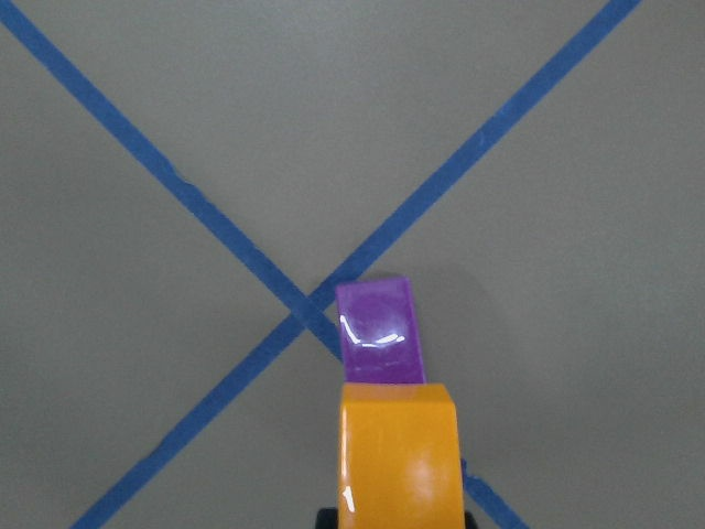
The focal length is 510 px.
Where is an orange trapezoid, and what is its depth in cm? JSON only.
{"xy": [399, 452], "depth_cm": 14.4}
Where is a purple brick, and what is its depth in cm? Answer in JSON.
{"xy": [380, 331], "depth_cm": 20.2}
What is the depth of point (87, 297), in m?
0.234
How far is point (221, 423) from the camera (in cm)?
23.4
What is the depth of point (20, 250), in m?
0.234
